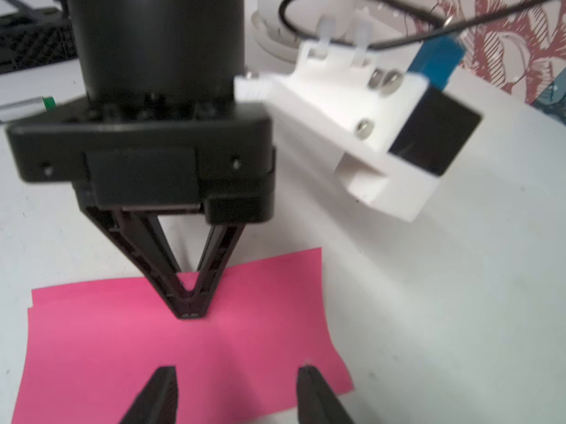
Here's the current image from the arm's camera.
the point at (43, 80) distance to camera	23.5cm
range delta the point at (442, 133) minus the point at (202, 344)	-3.4cm
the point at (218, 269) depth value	13.2cm
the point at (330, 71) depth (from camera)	11.8cm
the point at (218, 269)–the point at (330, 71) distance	8.6cm
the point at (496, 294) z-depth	22.6cm
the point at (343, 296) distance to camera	19.2cm
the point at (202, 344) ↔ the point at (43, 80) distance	25.0cm
